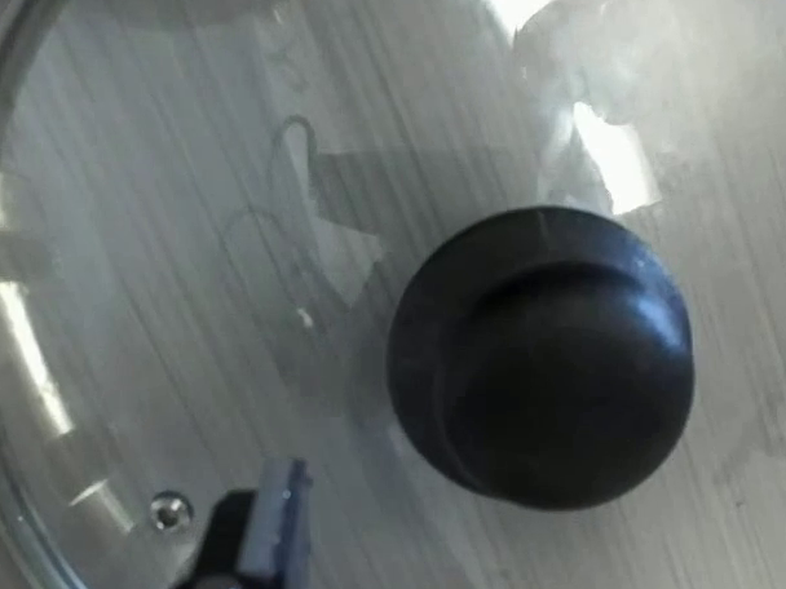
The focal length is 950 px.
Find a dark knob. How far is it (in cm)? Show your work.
Location: (541, 336)
Opposite edges: (387, 357), (692, 357)
Span in pixels = 692 - 387 = 305 px
True span ~ 5.6 cm
Depth = focal length * true span / span in pixels = 950 * 5.6 / 305 = 17.4 cm
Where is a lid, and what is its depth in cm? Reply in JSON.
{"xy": [534, 216], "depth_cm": 18.0}
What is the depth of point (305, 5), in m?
0.20
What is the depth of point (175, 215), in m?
0.21
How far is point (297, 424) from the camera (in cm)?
22.9
